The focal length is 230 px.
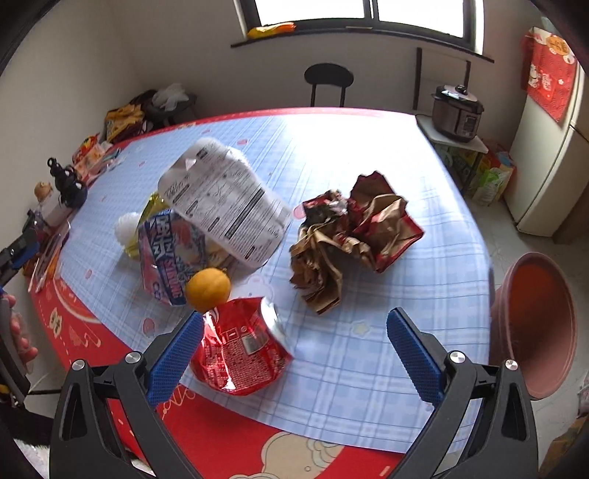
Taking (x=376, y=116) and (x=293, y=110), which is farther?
(x=293, y=110)

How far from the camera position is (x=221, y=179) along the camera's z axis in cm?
27.5

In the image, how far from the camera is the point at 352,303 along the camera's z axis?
23.8cm

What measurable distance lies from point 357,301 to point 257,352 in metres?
0.12

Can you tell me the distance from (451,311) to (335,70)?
1011 mm

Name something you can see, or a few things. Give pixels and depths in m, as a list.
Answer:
- bench (368, 369): 0.193 m
- crushed red can (239, 350): 0.194 m

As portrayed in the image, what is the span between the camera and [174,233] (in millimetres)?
259

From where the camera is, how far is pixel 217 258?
27.8 centimetres

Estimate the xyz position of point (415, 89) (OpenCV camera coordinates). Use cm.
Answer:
(74.2, -94.3, 98.1)

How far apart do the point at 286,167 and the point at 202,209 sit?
19.2cm

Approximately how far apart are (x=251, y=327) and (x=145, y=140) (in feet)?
2.88

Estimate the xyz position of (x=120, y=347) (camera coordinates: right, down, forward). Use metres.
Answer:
(-0.263, 0.156, 0.243)

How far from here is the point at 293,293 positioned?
10.13 inches

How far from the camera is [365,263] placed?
22.9cm

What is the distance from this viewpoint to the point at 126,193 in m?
0.48

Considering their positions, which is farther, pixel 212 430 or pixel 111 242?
pixel 111 242

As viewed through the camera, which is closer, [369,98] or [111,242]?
[111,242]

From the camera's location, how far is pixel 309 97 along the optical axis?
1.18 m
